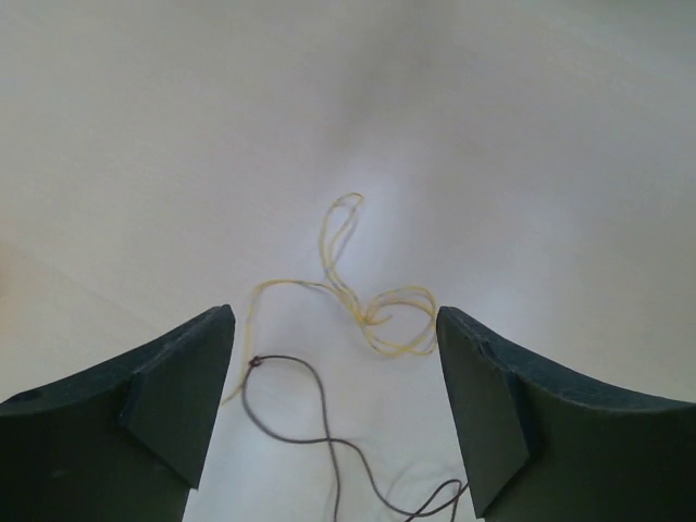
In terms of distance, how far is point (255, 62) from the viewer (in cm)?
34.4

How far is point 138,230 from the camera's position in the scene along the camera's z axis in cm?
30.7

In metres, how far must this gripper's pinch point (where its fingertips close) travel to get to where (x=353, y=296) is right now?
0.160

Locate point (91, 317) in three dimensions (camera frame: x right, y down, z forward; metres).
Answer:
(-0.179, 0.034, 0.292)

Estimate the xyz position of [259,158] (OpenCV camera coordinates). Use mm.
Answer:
(-70, -84, 326)

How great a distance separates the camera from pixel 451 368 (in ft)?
0.419

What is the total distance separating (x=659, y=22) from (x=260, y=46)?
36.0 cm

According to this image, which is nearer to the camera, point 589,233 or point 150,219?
point 150,219

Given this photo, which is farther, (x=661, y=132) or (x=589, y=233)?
(x=661, y=132)

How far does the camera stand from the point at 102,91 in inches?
12.91

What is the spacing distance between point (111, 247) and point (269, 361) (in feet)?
0.460

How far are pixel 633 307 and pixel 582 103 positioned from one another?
0.574ft

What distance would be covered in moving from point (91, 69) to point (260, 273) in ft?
0.700

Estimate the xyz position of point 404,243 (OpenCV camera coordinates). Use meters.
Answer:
(0.040, -0.018, 0.321)

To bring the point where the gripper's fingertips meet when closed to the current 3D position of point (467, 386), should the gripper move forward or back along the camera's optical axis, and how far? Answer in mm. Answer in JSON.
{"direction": "back", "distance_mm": 38}

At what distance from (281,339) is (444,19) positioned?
1.000ft

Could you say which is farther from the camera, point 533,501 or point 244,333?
point 244,333

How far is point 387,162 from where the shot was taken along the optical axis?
13.15 inches

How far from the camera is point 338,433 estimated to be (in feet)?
0.947

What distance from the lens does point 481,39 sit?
14.40 inches

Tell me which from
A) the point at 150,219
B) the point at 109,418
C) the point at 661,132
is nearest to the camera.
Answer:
the point at 109,418

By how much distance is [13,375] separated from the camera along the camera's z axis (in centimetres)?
28.0

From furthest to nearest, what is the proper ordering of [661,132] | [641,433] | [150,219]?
[661,132]
[150,219]
[641,433]

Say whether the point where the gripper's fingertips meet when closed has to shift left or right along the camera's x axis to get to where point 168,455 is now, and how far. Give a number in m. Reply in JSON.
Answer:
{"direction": "left", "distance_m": 0.036}

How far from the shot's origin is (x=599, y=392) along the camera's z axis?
72 mm

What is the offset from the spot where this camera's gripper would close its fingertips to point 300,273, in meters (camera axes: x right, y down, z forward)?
(-0.031, -0.012, 0.161)

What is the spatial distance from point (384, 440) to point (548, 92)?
312mm
